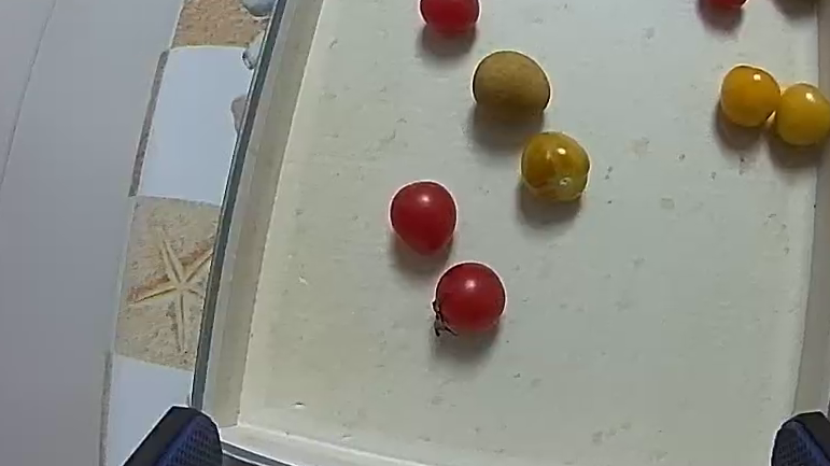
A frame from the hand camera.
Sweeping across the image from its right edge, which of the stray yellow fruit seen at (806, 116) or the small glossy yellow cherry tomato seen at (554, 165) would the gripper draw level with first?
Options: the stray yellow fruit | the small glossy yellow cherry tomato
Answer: the stray yellow fruit
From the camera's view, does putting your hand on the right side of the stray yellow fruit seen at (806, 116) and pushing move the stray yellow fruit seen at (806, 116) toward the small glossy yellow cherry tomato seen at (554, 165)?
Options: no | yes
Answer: yes
